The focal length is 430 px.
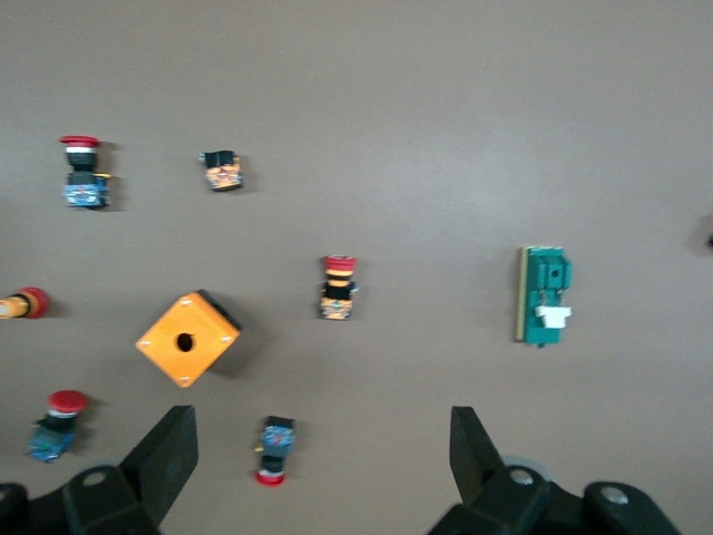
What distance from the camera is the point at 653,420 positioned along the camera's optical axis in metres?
0.581

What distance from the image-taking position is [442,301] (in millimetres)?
545

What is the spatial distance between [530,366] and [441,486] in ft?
0.651

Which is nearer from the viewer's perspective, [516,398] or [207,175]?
[207,175]

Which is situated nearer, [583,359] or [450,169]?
[450,169]

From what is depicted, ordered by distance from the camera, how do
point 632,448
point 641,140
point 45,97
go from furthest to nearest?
point 632,448 > point 641,140 > point 45,97

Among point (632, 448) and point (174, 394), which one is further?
point (632, 448)

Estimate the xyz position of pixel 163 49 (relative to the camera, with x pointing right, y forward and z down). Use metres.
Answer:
(-0.226, 0.492, -0.256)

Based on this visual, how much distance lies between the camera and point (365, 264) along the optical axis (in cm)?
53.4

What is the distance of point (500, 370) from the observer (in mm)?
560

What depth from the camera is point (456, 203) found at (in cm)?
53.4

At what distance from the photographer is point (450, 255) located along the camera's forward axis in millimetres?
540

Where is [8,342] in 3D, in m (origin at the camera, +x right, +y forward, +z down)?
(-0.421, 0.513, 0.085)

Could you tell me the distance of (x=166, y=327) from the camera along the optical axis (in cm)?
46.3

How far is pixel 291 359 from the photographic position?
0.539 m

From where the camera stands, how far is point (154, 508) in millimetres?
120

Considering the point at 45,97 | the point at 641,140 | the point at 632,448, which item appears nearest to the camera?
the point at 45,97

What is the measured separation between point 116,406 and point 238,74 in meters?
0.429

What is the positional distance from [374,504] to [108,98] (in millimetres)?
598

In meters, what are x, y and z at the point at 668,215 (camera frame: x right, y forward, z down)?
(0.401, 0.554, -0.073)

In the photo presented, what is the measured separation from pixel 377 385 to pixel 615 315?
32.6 cm

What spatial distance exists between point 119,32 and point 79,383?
41.7 cm

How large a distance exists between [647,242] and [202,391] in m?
0.601
